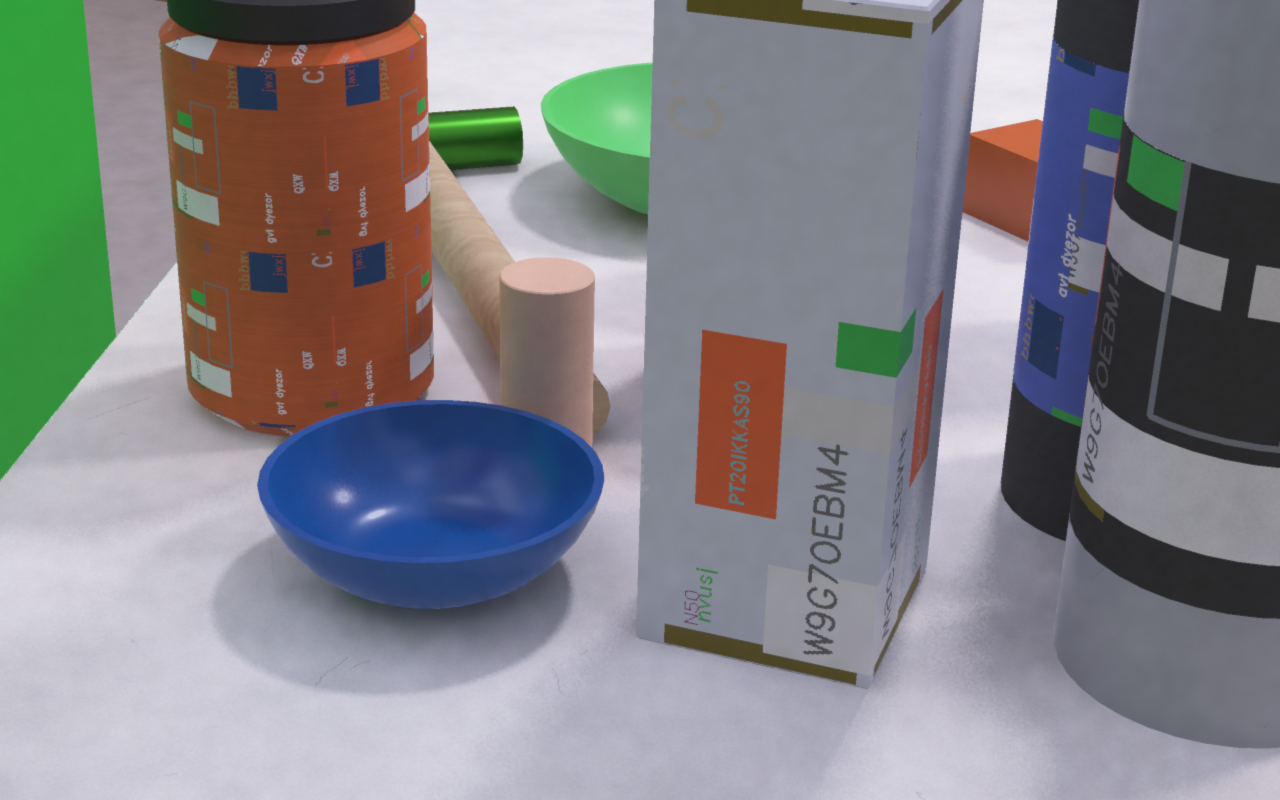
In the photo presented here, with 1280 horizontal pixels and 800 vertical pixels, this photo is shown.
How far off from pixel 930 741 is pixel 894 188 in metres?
0.147

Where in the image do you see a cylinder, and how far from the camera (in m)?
(548,341), 0.617 m

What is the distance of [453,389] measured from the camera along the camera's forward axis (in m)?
0.710

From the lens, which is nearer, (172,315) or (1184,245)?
(1184,245)

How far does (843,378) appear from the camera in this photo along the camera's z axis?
0.510m

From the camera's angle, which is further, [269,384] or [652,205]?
[269,384]

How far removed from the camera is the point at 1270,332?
0.477 meters

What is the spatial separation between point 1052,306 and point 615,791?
0.676 ft

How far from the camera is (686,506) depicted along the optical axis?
54.2 cm

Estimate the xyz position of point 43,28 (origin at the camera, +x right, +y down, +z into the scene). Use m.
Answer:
(-0.382, -0.238, 1.283)

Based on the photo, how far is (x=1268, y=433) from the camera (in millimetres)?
487

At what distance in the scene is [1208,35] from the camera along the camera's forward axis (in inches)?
18.14

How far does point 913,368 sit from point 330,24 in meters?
0.217

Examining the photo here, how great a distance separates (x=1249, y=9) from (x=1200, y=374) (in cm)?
9.0

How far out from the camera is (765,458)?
1.730 ft

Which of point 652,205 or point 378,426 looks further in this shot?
point 378,426

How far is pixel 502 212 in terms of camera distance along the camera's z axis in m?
0.871

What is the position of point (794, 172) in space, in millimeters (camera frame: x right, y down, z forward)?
(38, -56, 492)
